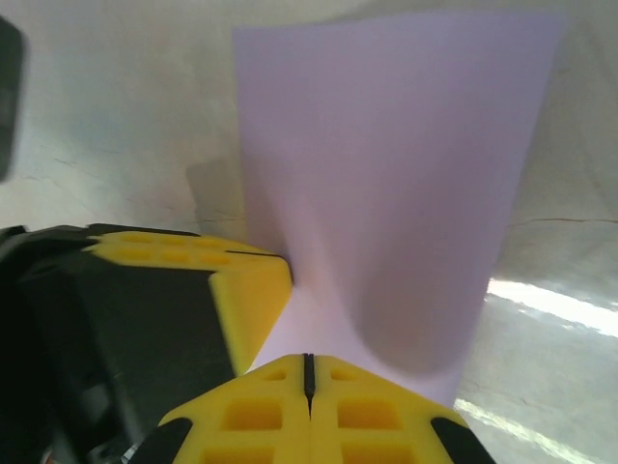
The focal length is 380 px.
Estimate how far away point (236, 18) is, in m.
0.112
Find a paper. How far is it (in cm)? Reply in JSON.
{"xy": [387, 128], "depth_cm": 10.2}
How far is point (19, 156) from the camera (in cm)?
22.1
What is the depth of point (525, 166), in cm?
8.8
